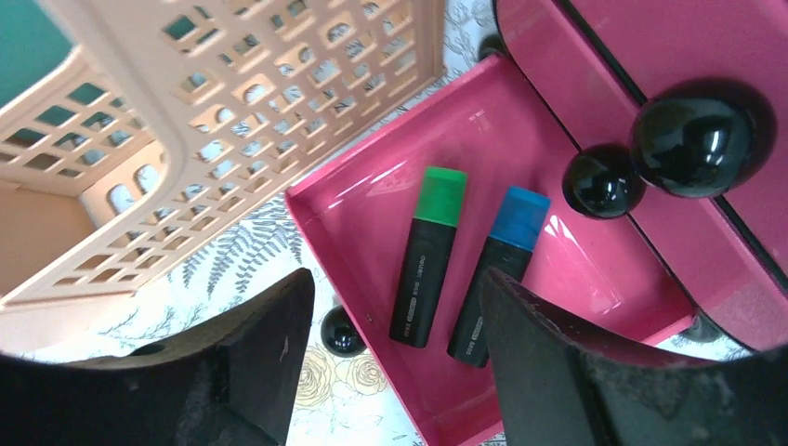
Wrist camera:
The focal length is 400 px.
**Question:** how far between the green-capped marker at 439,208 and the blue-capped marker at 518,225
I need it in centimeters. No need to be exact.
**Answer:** I get 5 centimeters.

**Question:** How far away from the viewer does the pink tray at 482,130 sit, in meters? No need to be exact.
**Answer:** 0.25 meters from the camera.

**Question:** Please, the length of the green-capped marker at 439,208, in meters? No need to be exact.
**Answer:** 0.11 meters.

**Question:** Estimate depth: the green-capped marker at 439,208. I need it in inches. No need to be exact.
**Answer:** Approximately 9 inches.

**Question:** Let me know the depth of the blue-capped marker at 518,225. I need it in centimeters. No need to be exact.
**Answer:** I'd say 23 centimeters.

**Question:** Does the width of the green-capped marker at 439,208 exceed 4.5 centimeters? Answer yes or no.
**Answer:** No

